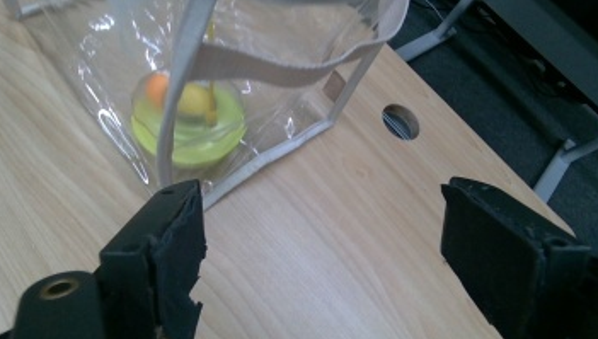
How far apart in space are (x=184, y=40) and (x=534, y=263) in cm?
14.0

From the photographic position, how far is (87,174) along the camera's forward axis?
282 mm

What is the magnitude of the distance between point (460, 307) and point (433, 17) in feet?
5.701

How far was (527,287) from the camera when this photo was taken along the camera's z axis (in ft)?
0.221

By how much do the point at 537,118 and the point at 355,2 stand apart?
1.862m

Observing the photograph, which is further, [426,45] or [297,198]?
[426,45]

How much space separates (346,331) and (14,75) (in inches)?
13.41

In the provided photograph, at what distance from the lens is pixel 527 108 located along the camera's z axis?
1.699 m

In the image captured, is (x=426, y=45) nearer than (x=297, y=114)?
No

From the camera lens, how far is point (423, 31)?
170.3cm

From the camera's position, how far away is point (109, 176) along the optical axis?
0.943 ft

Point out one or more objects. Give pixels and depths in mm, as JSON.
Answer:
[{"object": "bag", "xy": [215, 55], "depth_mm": 162}]

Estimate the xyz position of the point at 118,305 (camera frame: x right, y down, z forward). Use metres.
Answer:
(-0.032, 0.024, 0.065)

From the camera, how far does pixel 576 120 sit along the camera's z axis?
1.787 metres

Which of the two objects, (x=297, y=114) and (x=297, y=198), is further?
(x=297, y=114)

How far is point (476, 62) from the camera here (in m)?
1.728

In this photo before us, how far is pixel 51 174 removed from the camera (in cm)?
27.3

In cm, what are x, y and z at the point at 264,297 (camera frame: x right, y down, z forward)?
(-2.7, 10.0, 28.7)
